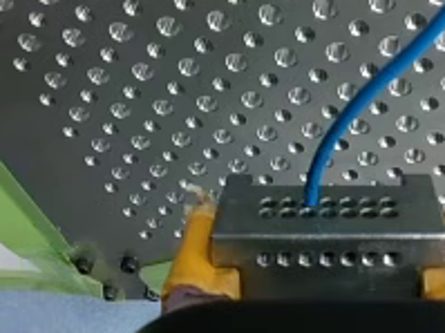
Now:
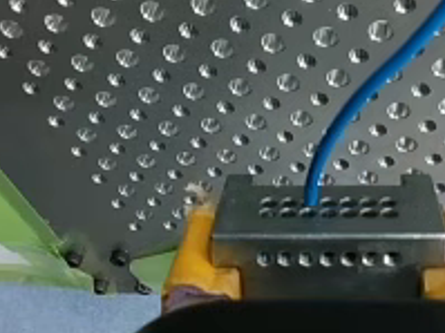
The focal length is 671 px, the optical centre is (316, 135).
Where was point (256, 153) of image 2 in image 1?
[267, 163]
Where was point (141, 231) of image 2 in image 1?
[152, 239]
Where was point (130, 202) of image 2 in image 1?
[142, 210]
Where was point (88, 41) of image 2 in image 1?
[105, 55]
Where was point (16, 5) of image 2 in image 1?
[35, 20]
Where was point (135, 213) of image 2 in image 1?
[146, 221]
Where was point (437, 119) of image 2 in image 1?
out of view
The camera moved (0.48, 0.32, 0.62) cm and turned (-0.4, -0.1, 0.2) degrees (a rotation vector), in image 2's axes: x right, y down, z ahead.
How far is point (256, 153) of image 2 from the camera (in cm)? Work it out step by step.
Match in image 1: (267, 163)
Lens distortion: small
Without the rotation = (267, 163) rotated by (0.4, 0.1, -0.2) degrees = (268, 158)
Parallax in x = 268 - 256 = 12 px
Pixels from centre = 268 - 316 = -48 px
Depth = (focal length * move right - pixels from centre * move ahead) / parallax = (671 * 0.48 - (-48) * 0.62) / 12 = (322.08 - (-29.76)) / 12 = 351.84 / 12 = 29.3 cm
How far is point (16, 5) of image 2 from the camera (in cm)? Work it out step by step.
Match in image 1: (35, 20)
Lens distortion: small
Without the rotation = (35, 20) rotated by (0.4, 0.1, -0.2) degrees = (36, 16)
Parallax in x = 36 - 16 = 20 px
Pixels from centre = 36 - 316 = -280 px
Depth = (focal length * move right - pixels from centre * move ahead) / parallax = (671 * 0.48 - (-280) * 0.62) / 20 = (322.08 - (-173.6)) / 20 = 495.68 / 20 = 24.8 cm
